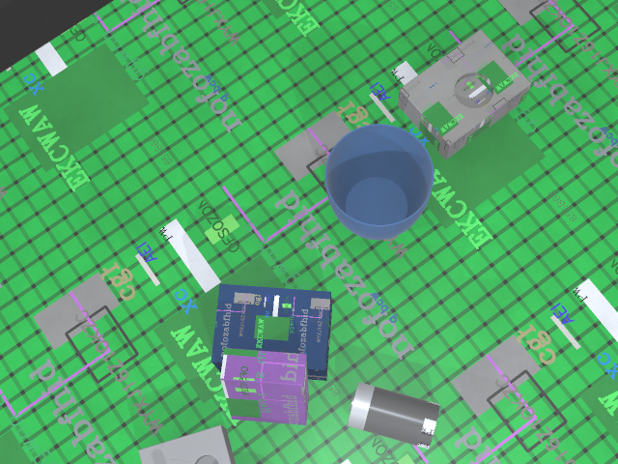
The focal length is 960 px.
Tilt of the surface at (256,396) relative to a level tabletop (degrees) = 77
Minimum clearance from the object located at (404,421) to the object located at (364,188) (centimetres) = 11
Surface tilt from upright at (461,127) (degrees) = 90
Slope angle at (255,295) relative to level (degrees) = 0
